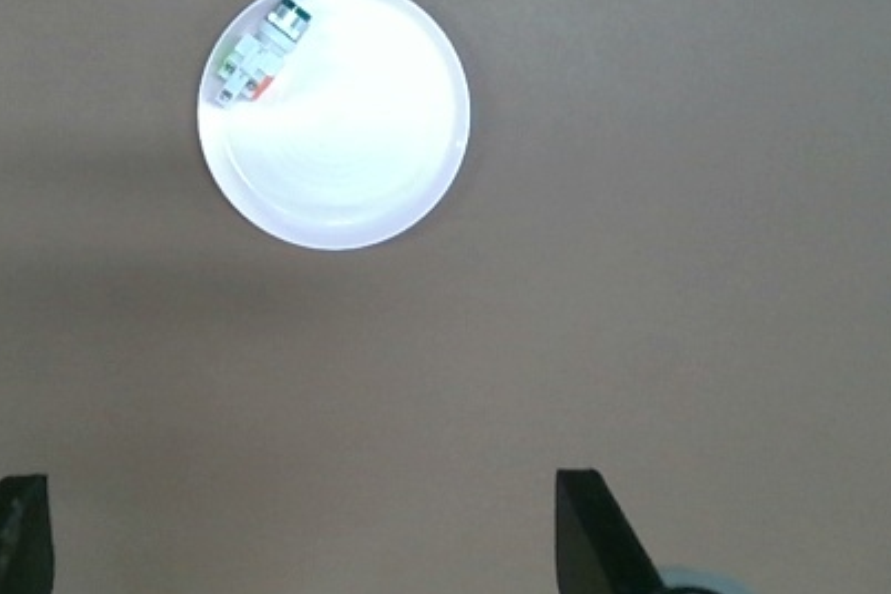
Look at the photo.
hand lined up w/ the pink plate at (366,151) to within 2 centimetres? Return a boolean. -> False
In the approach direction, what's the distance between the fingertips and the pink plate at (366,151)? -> Around 440 millimetres forward.
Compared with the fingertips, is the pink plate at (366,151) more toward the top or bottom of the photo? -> The pink plate at (366,151) is nearer the top of the photo than the fingertips.
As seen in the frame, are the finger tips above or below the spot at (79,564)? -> In the frame, the finger tips are above the spot at (79,564).
